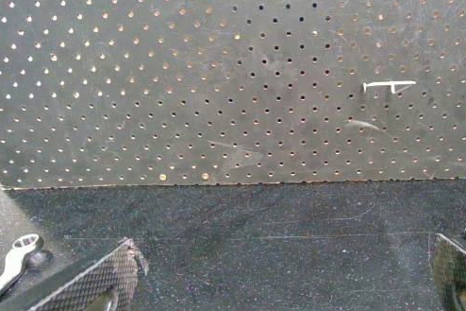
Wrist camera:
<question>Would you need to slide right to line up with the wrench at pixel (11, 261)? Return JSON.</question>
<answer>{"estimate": false}</answer>
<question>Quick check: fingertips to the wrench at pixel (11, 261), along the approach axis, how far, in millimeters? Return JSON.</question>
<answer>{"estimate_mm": 117}</answer>
